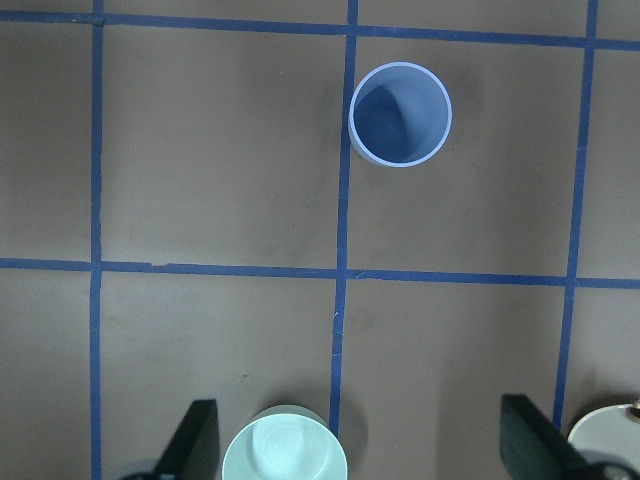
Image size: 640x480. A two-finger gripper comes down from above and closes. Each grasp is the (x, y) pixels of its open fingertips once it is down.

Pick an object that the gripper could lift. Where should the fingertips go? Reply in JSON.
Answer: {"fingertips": [[357, 79], [430, 162]]}

